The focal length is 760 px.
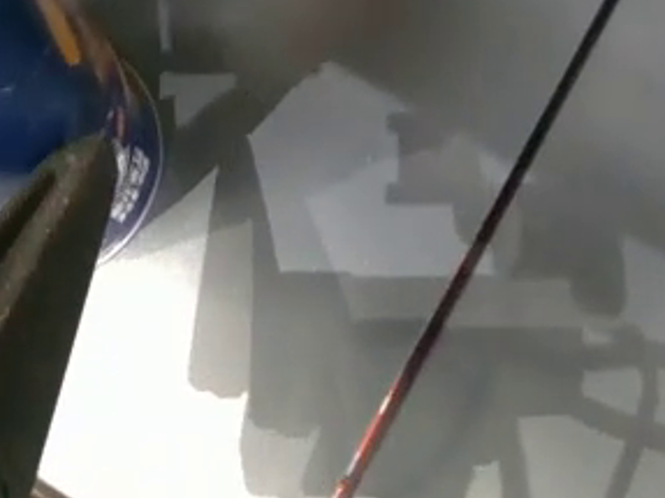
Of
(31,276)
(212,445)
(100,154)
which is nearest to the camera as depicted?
(31,276)

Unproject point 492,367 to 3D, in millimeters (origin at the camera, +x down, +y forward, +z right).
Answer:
(29, 193, 40)

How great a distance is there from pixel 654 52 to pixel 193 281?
0.470 feet

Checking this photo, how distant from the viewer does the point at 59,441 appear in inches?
7.28

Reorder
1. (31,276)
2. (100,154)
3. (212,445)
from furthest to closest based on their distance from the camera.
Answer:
(212,445) → (100,154) → (31,276)

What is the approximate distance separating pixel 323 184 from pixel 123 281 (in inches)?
2.18

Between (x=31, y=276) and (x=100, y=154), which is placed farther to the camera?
(x=100, y=154)

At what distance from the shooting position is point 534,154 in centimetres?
20.5

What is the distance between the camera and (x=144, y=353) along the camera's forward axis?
0.623 feet

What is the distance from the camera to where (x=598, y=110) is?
20.8 cm

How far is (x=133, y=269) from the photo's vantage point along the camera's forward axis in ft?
0.64

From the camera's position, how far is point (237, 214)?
0.646 ft

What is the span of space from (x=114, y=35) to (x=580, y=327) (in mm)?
145

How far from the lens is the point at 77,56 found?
0.407ft

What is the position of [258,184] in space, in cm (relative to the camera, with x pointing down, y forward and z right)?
(-1.7, 19.9, -1.9)

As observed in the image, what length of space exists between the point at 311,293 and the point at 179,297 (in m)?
0.03

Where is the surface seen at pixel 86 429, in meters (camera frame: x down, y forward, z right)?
(0.042, 0.186, -0.057)

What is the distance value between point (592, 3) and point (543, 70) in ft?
0.09

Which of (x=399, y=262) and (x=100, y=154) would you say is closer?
(x=100, y=154)

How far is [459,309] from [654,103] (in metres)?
0.08

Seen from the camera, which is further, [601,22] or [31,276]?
[601,22]

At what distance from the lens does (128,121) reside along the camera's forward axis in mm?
160

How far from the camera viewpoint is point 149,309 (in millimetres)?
192
